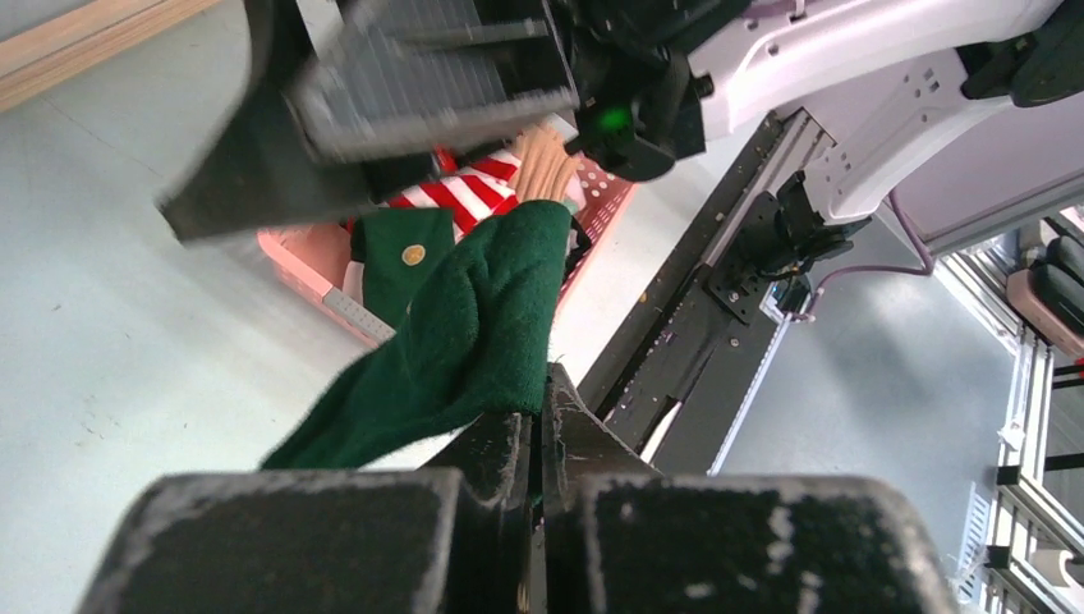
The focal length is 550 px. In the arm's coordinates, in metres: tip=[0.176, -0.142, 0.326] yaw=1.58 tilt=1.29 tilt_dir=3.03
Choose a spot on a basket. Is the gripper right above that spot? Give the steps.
Basket: at (303, 274)
Going straight down, the gripper lands at: (383, 475)
Offset right in the picture ≈ -0.076 m
Offset up in the picture ≈ 0.122 m
Picture right, in the arm's axes = (cos(yaw), sin(yaw)) = (cos(1.58), sin(1.58)) = (-0.009, 1.000)
Picture up, in the arm's axes = (-sin(yaw), cos(yaw)) = (-1.000, -0.009)
Move = offset right * picture right + offset up * picture up = -0.076 * (-0.009, 1.000) + 0.122 * (-1.000, -0.009) = (-0.121, -0.077) m
Goal = tip + move = (0.176, -0.142) + (-0.121, -0.077) = (0.055, -0.219) m
Length of the move = sqrt((-0.121)^2 + (-0.077)^2) = 0.143 m
Lined up (within 0.02 m)? 0.143 >= 0.02, so no
